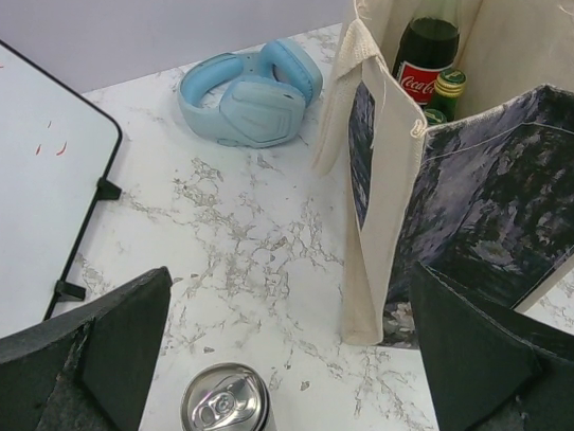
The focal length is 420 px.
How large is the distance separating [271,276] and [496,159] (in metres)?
0.288

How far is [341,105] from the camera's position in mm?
275

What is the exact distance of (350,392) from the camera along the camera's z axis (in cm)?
40.0

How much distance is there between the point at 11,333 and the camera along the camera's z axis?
389 mm

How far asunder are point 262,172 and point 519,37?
332mm

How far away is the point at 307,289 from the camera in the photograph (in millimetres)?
466

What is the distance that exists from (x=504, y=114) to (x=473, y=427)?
0.162 m

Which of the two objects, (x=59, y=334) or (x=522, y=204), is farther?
(x=522, y=204)

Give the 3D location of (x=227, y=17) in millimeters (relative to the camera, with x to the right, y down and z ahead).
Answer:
(-100, -330, 697)

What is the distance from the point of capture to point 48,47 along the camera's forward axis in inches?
23.70

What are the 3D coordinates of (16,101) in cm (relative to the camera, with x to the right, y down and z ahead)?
(-30.7, -13.0, 47.4)

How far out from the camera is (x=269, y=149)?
1.962 feet

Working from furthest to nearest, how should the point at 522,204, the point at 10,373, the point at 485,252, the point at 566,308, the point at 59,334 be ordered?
the point at 566,308 → the point at 485,252 → the point at 522,204 → the point at 59,334 → the point at 10,373

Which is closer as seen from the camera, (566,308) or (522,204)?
(522,204)

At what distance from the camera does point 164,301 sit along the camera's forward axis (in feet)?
0.471

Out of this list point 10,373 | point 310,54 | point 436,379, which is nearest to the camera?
point 10,373

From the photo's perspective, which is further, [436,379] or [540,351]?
[436,379]

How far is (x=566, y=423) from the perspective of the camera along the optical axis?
0.204 ft

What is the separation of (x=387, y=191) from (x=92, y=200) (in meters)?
0.392

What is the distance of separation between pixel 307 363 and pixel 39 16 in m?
0.574

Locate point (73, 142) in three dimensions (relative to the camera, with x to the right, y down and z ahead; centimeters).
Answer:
(-26.3, -9.0, 51.3)

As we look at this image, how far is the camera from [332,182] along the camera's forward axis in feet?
1.845

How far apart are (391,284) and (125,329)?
0.266 meters
